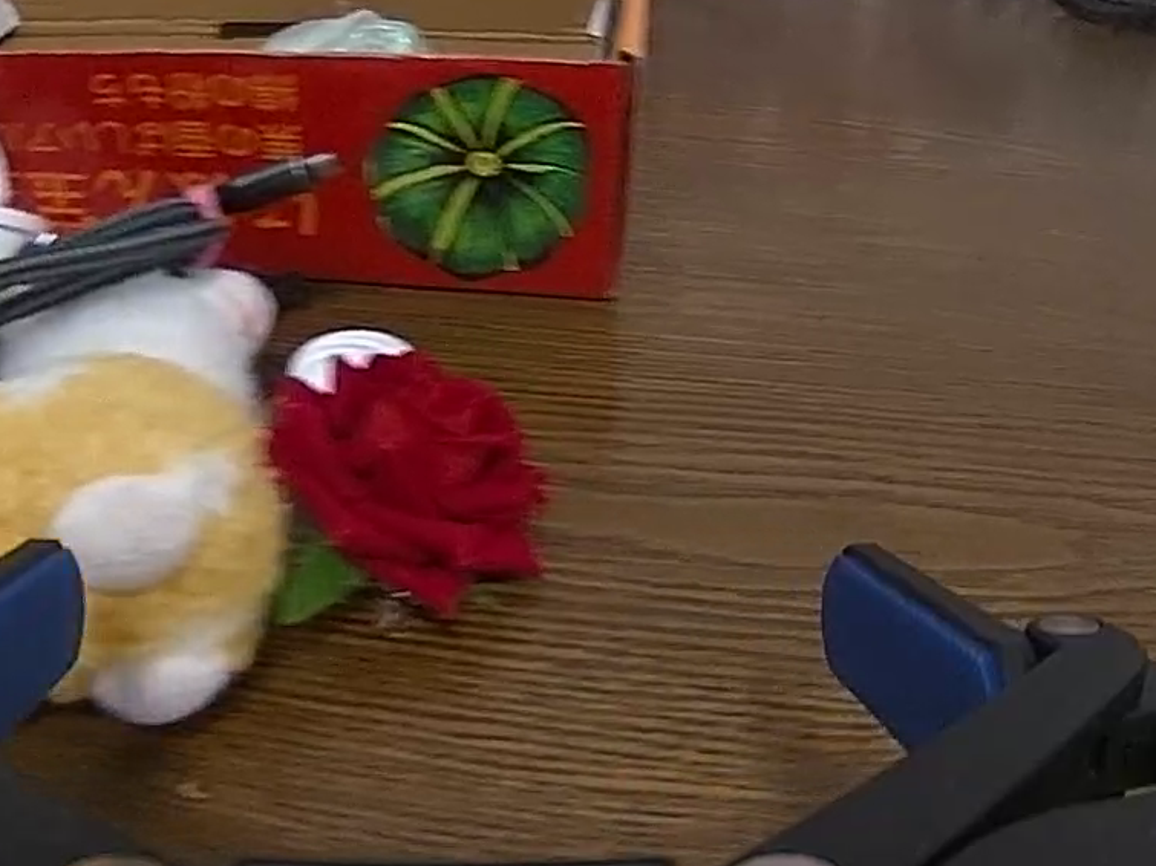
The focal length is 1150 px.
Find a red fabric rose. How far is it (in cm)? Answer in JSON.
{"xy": [408, 465], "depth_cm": 20.9}
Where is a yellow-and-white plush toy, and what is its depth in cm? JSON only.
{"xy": [118, 432], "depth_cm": 17.7}
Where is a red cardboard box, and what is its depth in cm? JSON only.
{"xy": [434, 141], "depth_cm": 29.6}
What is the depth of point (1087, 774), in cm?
7.3
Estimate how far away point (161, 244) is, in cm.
23.9
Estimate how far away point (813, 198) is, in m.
0.376
